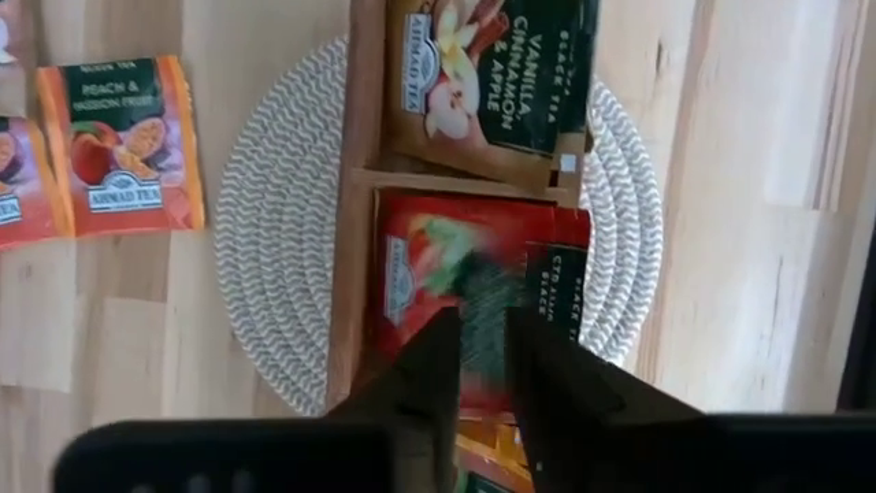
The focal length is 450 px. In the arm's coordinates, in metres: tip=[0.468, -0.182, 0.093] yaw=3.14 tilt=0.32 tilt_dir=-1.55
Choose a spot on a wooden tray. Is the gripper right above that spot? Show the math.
Wooden tray: pixel (375, 170)
Spot straight below the gripper: (480, 300)
Gap right in the image: about -0.034 m
Gap up in the image: about 0.042 m
Image right, in the arm's axes = (cos(yaw), sin(yaw)) = (cos(3.14), sin(3.14)) = (-1.000, 0.002)
Image up, in the arm's axes = (-sin(yaw), cos(yaw)) = (-0.002, -1.000)
Move = gap right * image right + gap up * image up = -0.034 * (-1.000, 0.002) + 0.042 * (-0.002, -1.000) = (0.034, -0.042) m
New position = tip + move = (0.468, -0.182) + (0.034, -0.042) = (0.502, -0.224) m
Distance to move = sqrt(0.034^2 + (-0.042)^2) = 0.054 m
Lined up (within 0.02 m)? 0.054 >= 0.02, so no
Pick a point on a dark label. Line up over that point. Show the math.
Dark label: pixel (114, 89)
Spot straight below the gripper: (480, 300)
Gap right in the image: about -0.157 m
Gap up in the image: about 0.084 m
Image right, in the arm's axes = (cos(yaw), sin(yaw)) = (cos(3.14), sin(3.14)) = (-1.000, 0.002)
Image up, in the arm's axes = (-sin(yaw), cos(yaw)) = (-0.002, -1.000)
Move = gap right * image right + gap up * image up = -0.157 * (-1.000, 0.002) + 0.084 * (-0.002, -1.000) = (0.157, -0.084) m
New position = tip + move = (0.468, -0.182) + (0.157, -0.084) = (0.625, -0.266) m
Distance to move = sqrt(0.157^2 + (-0.084)^2) = 0.178 m
Lined up before moving (within 0.02 m)? 0.178 >= 0.02, so no
